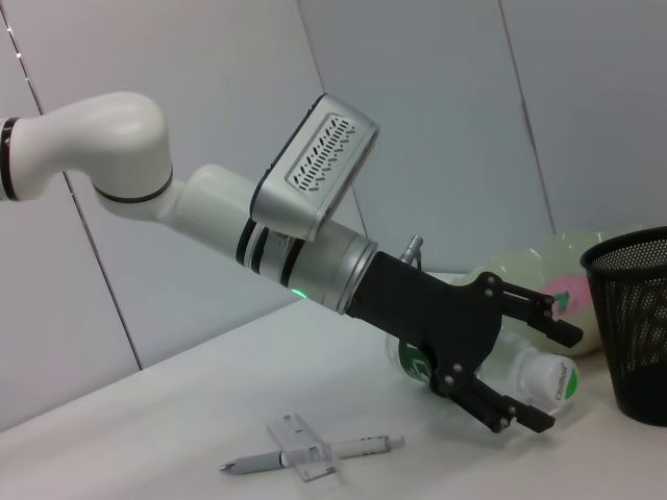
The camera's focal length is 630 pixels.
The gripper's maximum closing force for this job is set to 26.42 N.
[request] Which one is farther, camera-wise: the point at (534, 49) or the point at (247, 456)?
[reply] the point at (534, 49)
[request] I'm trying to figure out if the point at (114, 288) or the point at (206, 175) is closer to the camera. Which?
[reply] the point at (206, 175)
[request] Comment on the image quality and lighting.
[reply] The scene is evenly lit, with a slightly soft, grainy look and a bright white tabletop.
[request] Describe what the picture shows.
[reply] A white robot arm with a black two-fingered gripper reaches over a white table holding a pen, a clear plastic piece, a clear bottle with a white cap, a larger pale green object and a black mesh bin.
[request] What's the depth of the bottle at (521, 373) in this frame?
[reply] 42.8 cm
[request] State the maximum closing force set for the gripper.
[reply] 26.42 N
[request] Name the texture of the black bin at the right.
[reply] Fine wire mesh
